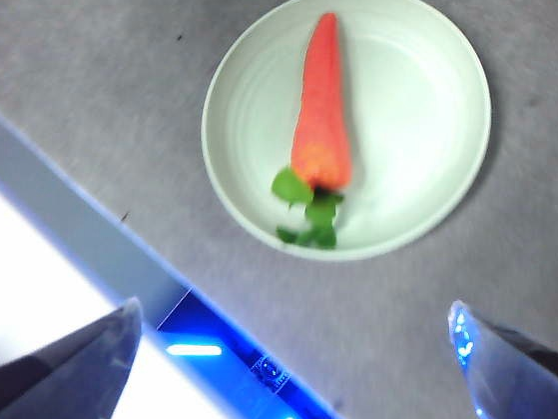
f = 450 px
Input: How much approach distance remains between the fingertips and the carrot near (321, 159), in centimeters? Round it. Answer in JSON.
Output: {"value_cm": 16}
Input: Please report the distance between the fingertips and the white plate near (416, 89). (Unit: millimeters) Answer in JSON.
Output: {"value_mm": 245}
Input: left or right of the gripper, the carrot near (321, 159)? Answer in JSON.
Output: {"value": "right"}
